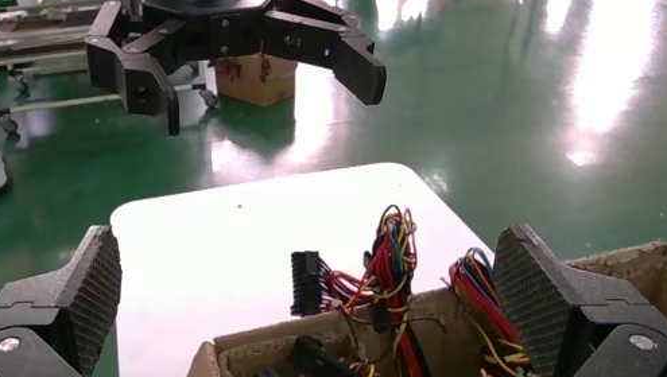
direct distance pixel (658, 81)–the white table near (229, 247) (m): 3.32
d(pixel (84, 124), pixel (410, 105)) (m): 1.67
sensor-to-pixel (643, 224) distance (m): 2.35
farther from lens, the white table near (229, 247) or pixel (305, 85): pixel (305, 85)
